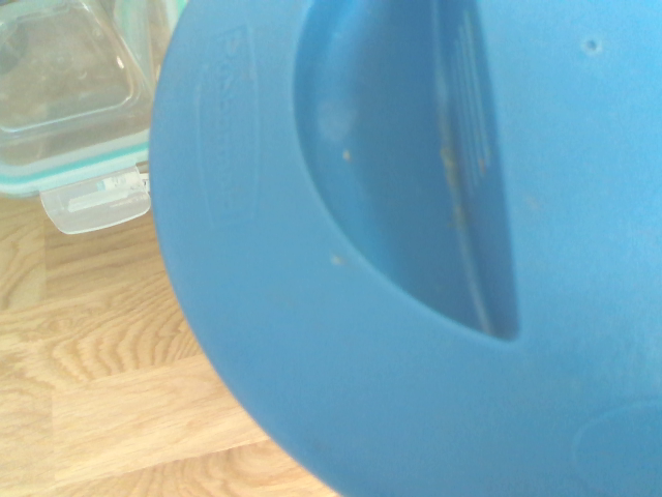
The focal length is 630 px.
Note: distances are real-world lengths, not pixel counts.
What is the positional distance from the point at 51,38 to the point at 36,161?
0.084 m

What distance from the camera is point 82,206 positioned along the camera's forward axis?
0.312 m

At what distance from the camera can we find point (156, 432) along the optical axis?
1.065 ft

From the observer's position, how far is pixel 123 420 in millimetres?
328

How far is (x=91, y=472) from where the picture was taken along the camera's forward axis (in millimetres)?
320

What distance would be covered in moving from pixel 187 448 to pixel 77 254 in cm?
13.0

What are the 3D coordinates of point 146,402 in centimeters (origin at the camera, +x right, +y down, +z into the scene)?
(-9.7, 8.3, 33.0)

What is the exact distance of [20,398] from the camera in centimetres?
33.7

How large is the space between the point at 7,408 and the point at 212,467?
0.383 feet

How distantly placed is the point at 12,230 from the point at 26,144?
6.5cm

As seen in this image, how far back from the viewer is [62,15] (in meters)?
0.360

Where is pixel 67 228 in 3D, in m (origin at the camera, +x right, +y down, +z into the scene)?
(-0.131, -0.007, 0.312)

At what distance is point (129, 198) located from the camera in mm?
317

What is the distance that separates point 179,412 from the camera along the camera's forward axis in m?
0.327
